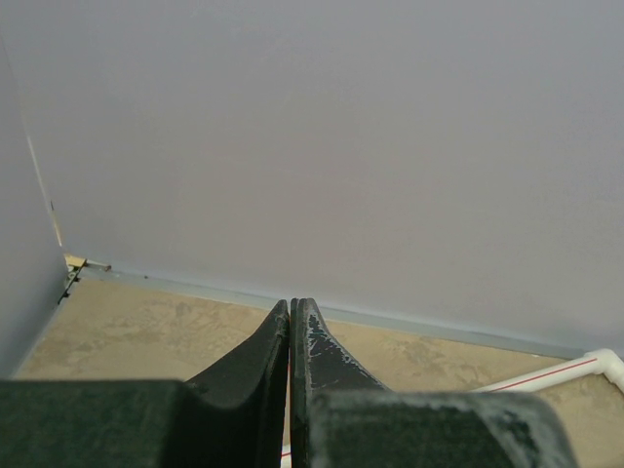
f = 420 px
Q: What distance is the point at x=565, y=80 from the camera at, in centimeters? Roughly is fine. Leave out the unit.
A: 39
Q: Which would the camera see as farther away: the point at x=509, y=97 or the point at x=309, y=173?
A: point at x=309, y=173
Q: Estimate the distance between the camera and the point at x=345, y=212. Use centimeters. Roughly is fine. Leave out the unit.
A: 52
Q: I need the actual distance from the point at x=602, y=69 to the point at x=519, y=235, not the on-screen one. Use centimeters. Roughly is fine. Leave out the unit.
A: 21
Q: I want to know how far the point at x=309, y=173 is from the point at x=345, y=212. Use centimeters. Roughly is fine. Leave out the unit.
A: 7
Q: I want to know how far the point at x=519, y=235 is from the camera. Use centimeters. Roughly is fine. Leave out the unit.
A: 52
